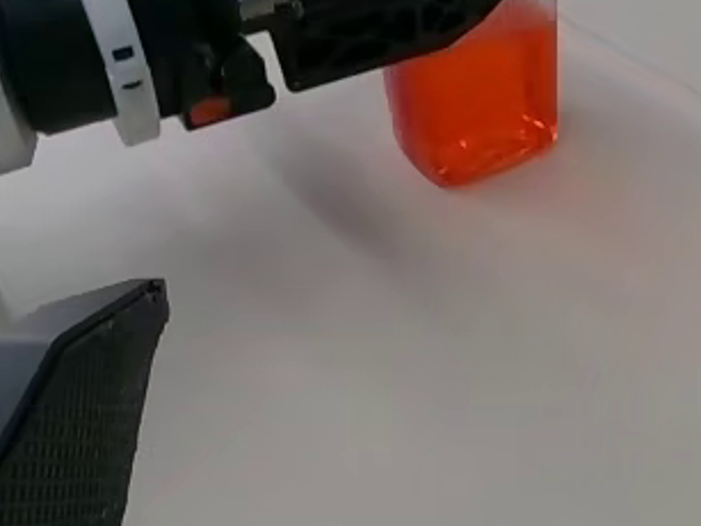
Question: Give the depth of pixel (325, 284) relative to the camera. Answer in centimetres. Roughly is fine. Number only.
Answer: 29

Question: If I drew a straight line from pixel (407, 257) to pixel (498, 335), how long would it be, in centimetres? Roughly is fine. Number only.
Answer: 5

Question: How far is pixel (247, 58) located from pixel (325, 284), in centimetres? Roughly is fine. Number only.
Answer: 8

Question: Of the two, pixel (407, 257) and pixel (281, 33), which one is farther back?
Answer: pixel (407, 257)

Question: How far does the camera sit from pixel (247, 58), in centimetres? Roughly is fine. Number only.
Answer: 26

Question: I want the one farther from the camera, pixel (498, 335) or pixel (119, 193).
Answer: pixel (119, 193)

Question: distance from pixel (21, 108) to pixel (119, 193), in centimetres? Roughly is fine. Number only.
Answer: 9

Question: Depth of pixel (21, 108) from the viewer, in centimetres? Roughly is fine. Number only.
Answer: 25

